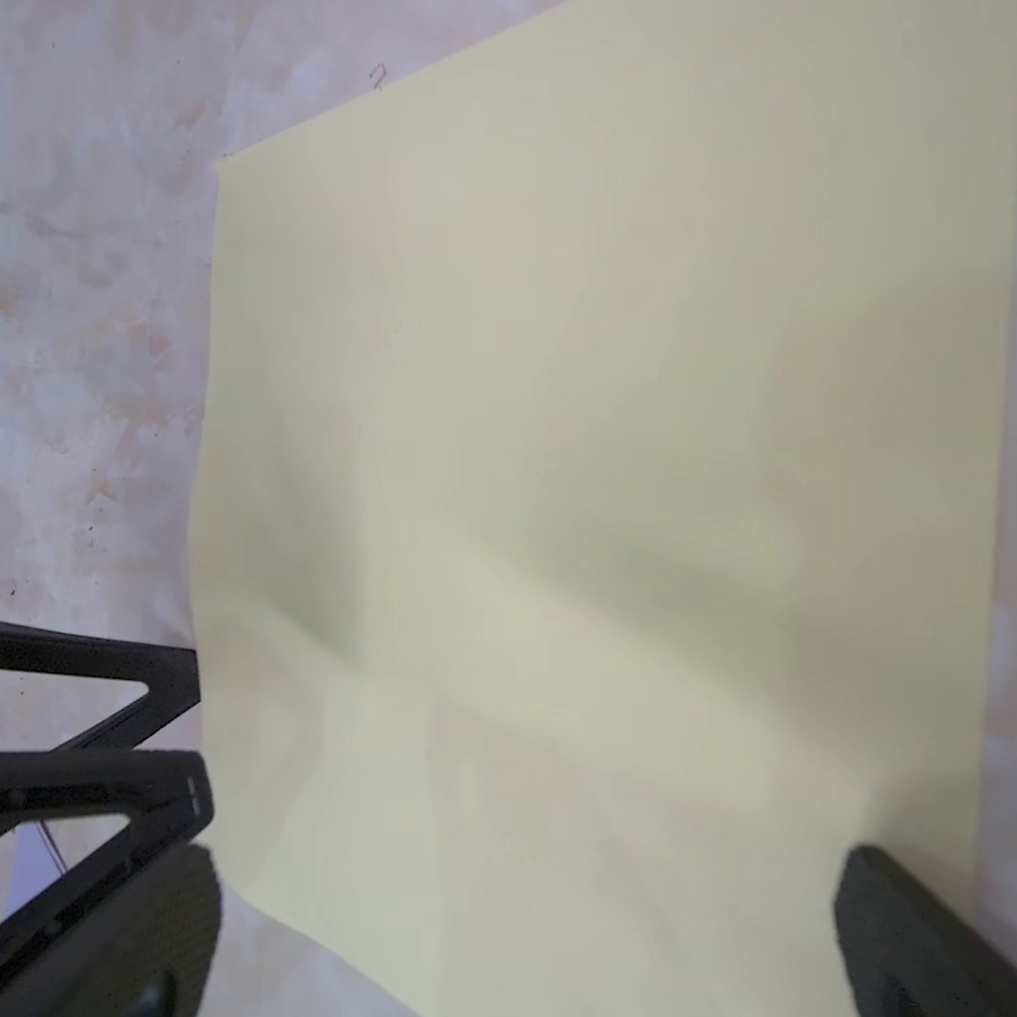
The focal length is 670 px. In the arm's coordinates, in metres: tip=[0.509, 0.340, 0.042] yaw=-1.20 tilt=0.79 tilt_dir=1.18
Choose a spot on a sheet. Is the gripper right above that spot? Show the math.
Sheet: at (593, 521)
Where the gripper would land: (624, 835)
Offset right in the picture ~ -0.005 m
Offset up in the picture ~ 0.051 m
Picture right, in the arm's axes = (cos(yaw), sin(yaw)) = (cos(-1.20), sin(-1.20)) = (0.362, -0.932)
Picture up, in the arm's axes = (-sin(yaw), cos(yaw)) = (0.932, 0.362)
Move = offset right * picture right + offset up * picture up = -0.005 * (0.362, -0.932) + 0.051 * (0.932, 0.362) = (0.046, 0.023) m
Goal = tip + move = (0.509, 0.340) + (0.046, 0.023) = (0.555, 0.363) m
Distance to move = sqrt(0.046**2 + 0.023**2) = 0.051 m
Lined up (within 0.02 m)? 0.051 >= 0.02, so no
